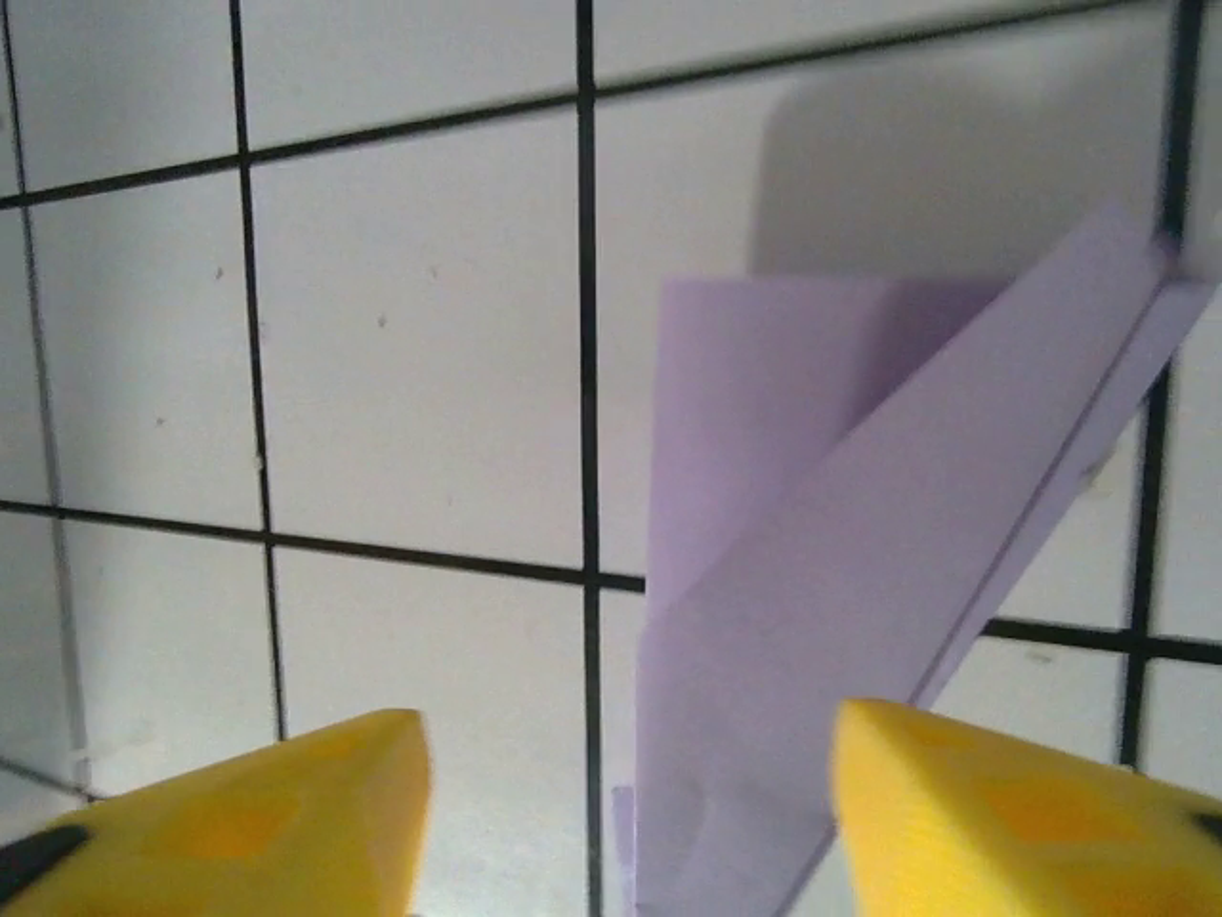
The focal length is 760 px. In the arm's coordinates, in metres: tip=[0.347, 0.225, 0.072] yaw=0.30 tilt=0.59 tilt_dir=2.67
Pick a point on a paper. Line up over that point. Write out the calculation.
Paper: pixel (875, 447)
Spot straight below the gripper: (761, 619)
Error right in the picture ~ 0.023 m
Error up in the picture ~ 0.035 m
Picture right, in the arm's axes = (cos(yaw), sin(yaw)) = (cos(0.30), sin(0.30)) = (0.955, 0.296)
Picture up, in the arm's axes = (-sin(yaw), cos(yaw)) = (-0.296, 0.955)
Move = error right * picture right + error up * picture up = 0.023 * (0.955, 0.296) + 0.035 * (-0.296, 0.955) = (0.012, 0.040) m
Goal = tip + move = (0.347, 0.225) + (0.012, 0.040) = (0.359, 0.265) m
Length of the move = sqrt(0.012**2 + 0.040**2) = 0.042 m
Lined up to begin with (within 0.02 m)? 0.042 >= 0.02, so no
